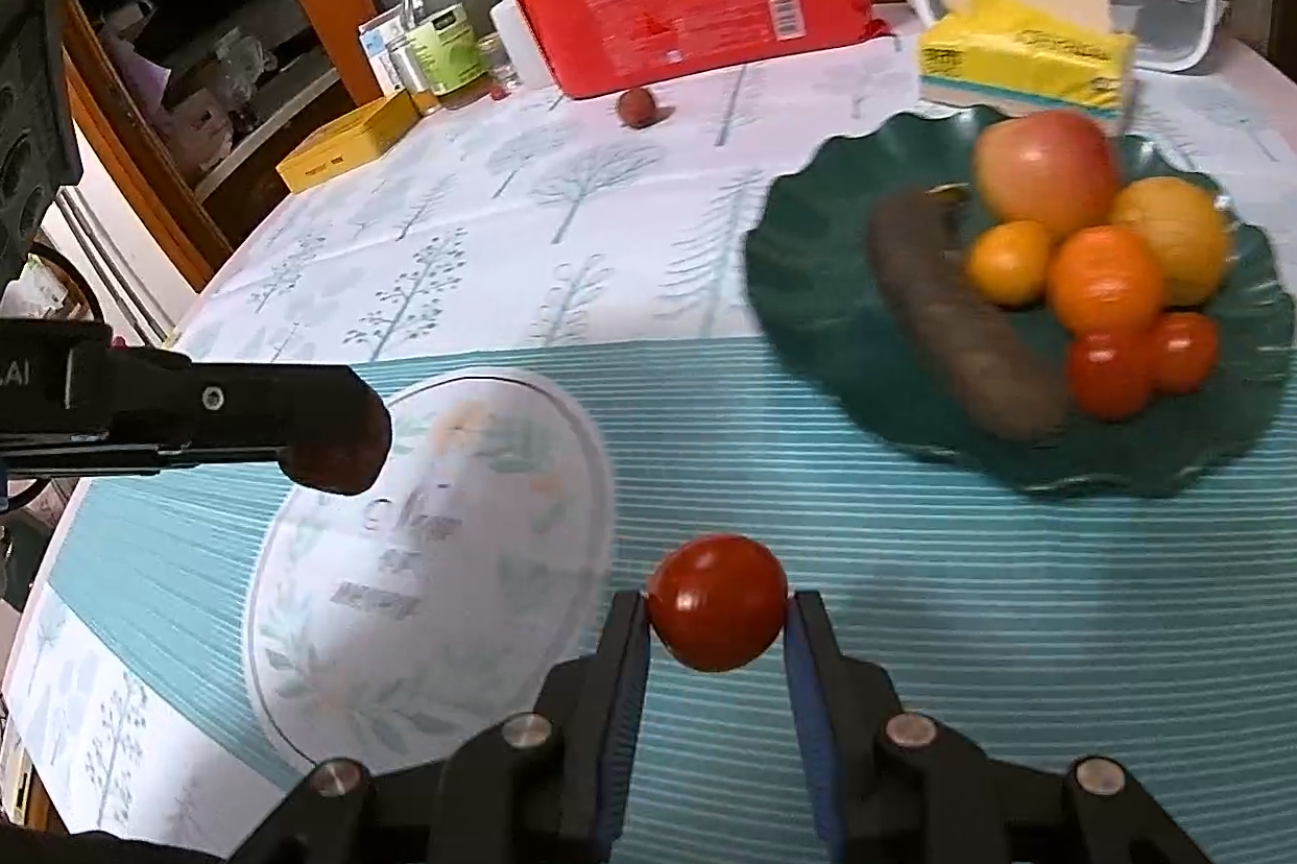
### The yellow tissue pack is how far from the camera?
approx. 0.303 meters

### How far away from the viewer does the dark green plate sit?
approx. 0.242 meters

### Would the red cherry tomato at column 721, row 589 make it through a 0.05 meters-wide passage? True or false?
true

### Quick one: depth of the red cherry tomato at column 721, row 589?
approx. 0.113 meters

